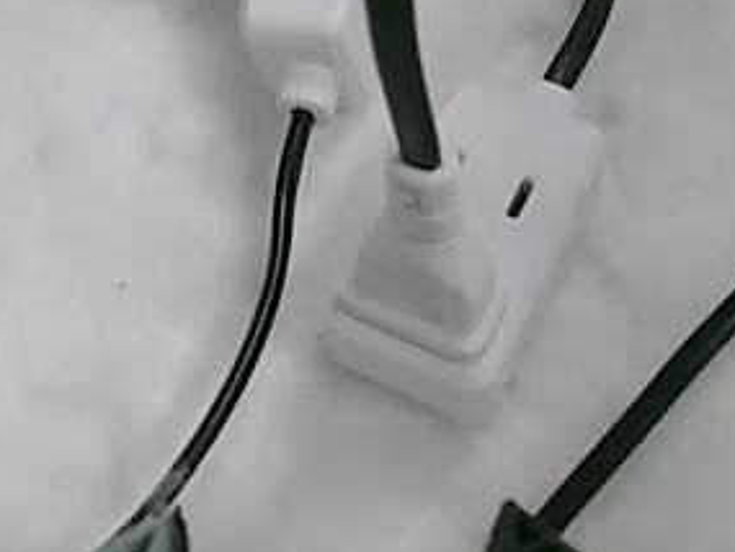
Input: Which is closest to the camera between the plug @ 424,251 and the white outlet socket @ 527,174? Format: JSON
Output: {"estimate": "plug"}
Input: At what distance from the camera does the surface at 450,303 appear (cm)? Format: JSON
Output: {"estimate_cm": 17.2}
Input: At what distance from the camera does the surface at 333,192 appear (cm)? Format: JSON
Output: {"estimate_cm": 21.4}
